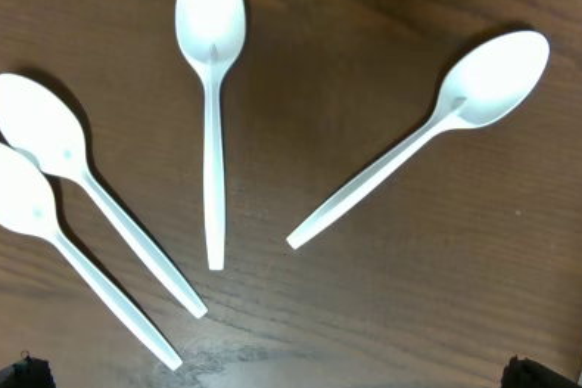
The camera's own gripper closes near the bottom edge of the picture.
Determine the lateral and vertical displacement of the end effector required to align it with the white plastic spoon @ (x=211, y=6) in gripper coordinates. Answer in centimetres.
Left by 3.2 cm, up by 6.1 cm.
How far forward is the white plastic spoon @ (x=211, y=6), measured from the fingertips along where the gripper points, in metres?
0.205 m.
